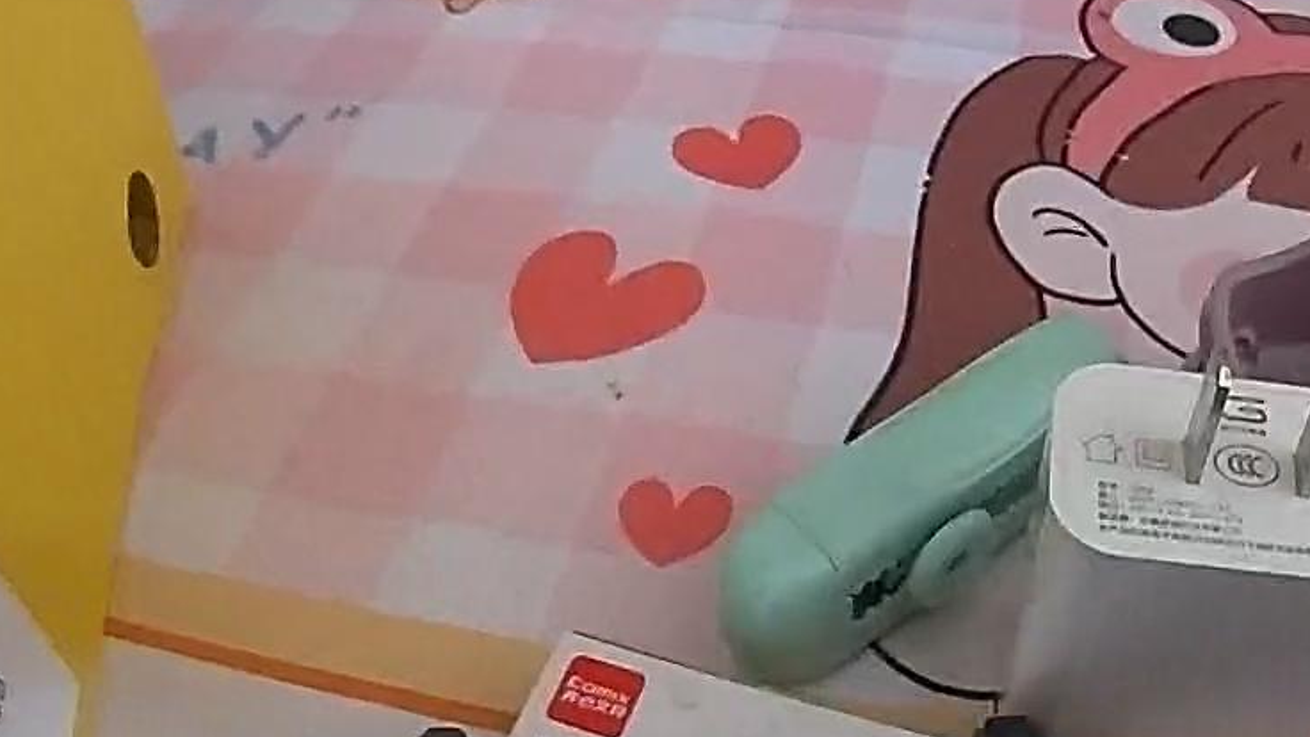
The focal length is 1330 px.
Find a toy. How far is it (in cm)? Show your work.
Location: (922, 501)
Edges: (868, 431), (973, 573)
Apparent span = √((973 − 868)² + (573 − 431)²) = 177 px
Actual span ≈ 2.3 cm
Distance = focal length × actual span / apparent span = 1330 × 2.3 / 177 = 17.3 cm
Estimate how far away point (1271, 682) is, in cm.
14.0
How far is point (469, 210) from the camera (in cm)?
24.4
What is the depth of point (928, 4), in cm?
29.0
